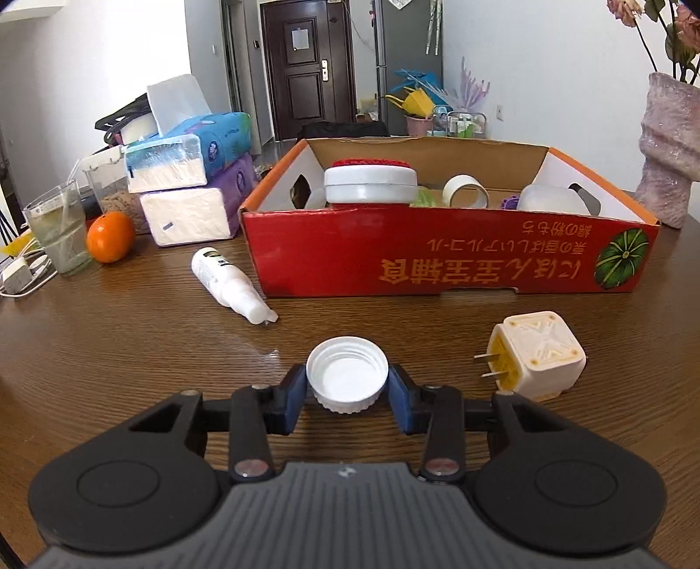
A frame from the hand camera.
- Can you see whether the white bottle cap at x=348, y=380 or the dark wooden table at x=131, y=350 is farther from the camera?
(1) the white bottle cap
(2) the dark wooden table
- 2
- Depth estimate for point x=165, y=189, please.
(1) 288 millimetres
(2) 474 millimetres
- 1
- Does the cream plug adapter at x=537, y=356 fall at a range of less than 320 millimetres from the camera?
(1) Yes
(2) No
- 1
